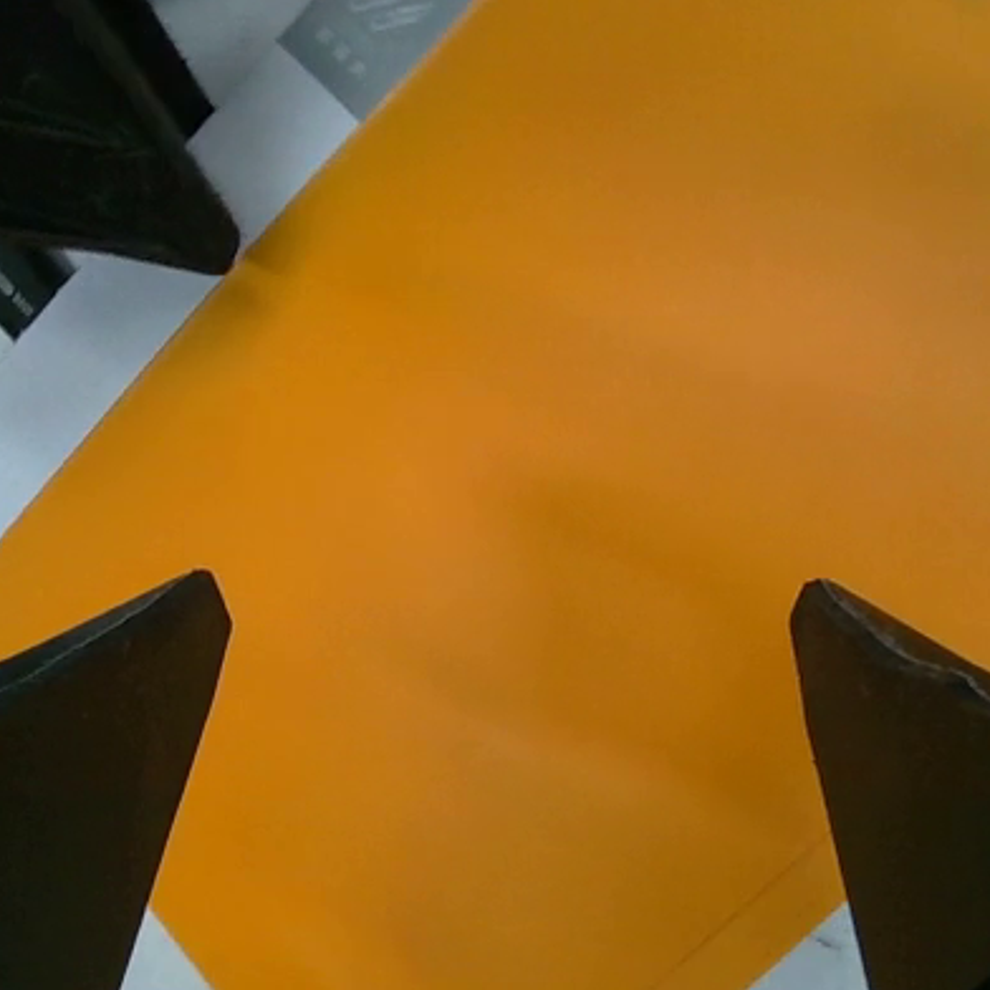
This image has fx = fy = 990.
Q1. Tool tip moves 10 centimetres along its heading. Still short of the orange sheet located at <650, 453> afterwards? Answer yes or no.
A1. no

Q2. Is the gripper currently to the right of the orange sheet located at <650, 453>, so that it must move left? Answer yes or no.
A2. no

